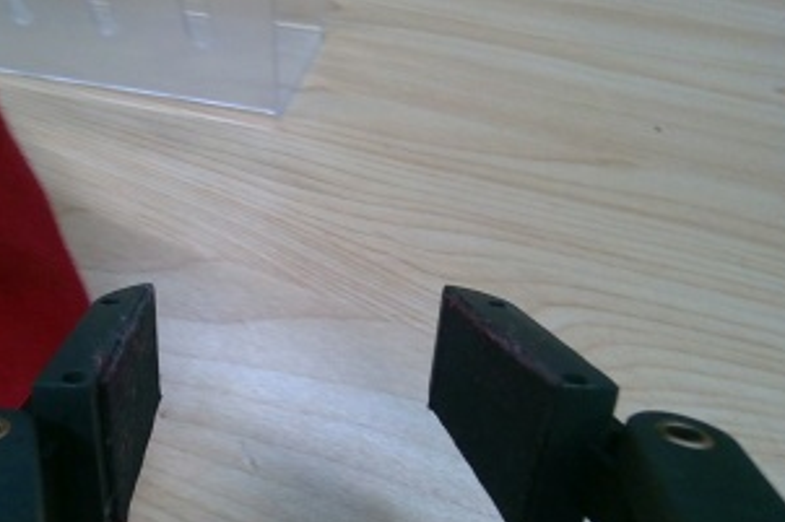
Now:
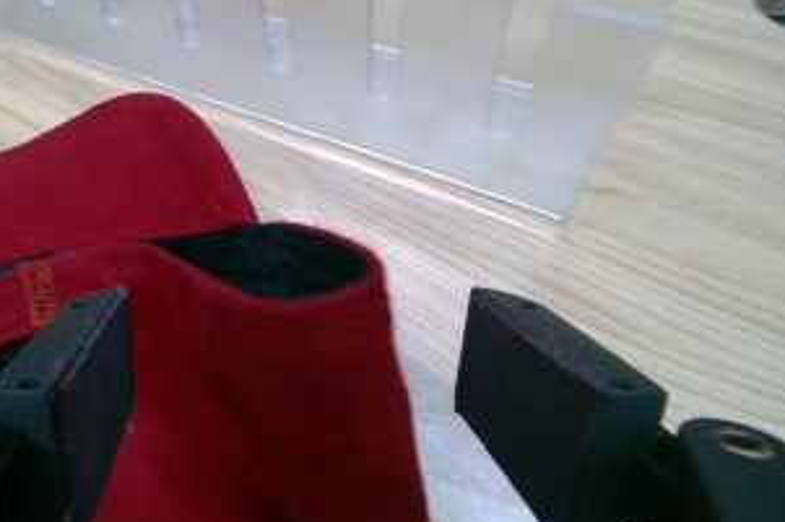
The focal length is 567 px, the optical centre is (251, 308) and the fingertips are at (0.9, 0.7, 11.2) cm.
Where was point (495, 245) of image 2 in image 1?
[224, 142]
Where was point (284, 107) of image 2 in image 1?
[39, 59]
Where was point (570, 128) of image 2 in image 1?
[247, 29]
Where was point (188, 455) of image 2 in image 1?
out of view
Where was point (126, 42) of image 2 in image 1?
out of view
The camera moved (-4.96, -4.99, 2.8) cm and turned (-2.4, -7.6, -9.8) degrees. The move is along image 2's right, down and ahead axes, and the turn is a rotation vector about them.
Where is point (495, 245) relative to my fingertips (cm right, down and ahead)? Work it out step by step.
Match in image 1: (224, 142)
Lens distortion: small
Corrected for the turn = (224, 142) rotated by (2.4, 7.6, 9.8) degrees = (330, 119)
Disparity in x = 330 - 495 = -165 px
Pixels from centre = 330 - 251 = 79 px
Depth = (focal length · move right - pixels from centre · move ahead) / disparity = (567 · (-4.96) - 79 · 2.8) / (-165) = (-2812.32 - 221.2) / (-165) = -3033.52 / (-165) = 18.4 cm
Right of the camera = (x - centre x) · depth / focal length = (495 - 251) · 18.4 / 567 = 7.9 cm
Down from the camera = (y - centre y) · depth / focal length = (245 - 308) · 18.4 / 567 = -2.0 cm
Offset = (right, down, depth) - fingertips = (7.9, -2.0, 18.4) - (0.9, 0.7, 11.2) = (7.0, -2.7, 7.2) cm
Between the fingers? no
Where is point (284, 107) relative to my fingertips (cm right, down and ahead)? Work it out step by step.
Match in image 1: (39, 59)
Lens distortion: small
Corrected for the turn = (39, 59) rotated by (2.4, 7.6, 9.8) degrees = (163, 14)
Disparity in x = 163 - 284 = -121 px
Pixels from centre = 163 - 251 = -88 px
Depth = (focal length · move right - pixels from centre · move ahead) / disparity = (567 · (-4.96) - (-88) · 2.8) / (-121) = (-2812.32 - (-246.4)) / (-121) = -2565.92 / (-121) = 21.2 cm
Right of the camera = (x - centre x) · depth / focal length = (284 - 251) · 21.2 / 567 = 1.2 cm
Down from the camera = (y - centre y) · depth / focal length = (107 - 308) · 21.2 / 567 = -7.5 cm
Offset = (right, down, depth) - fingertips = (1.2, -7.5, 21.2) - (0.9, 0.7, 11.2) = (0.3, -8.2, 10.0) cm
Between the fingers? no
